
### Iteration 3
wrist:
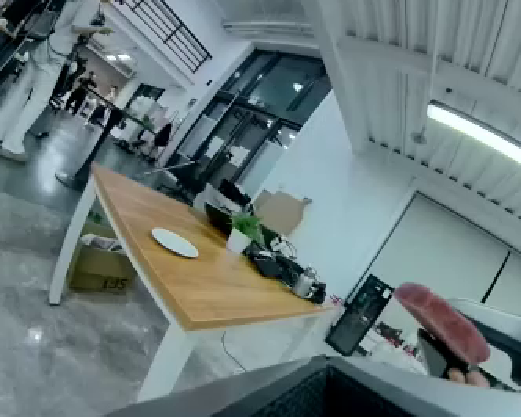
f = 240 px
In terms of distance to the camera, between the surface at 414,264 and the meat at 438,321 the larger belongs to the surface at 414,264.

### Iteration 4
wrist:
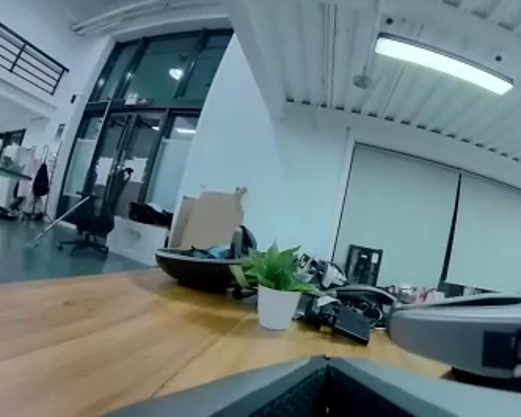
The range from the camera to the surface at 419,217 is 3.05 metres.
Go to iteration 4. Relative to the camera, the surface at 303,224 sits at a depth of 3.34 metres.
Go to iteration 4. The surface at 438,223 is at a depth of 2.97 metres.
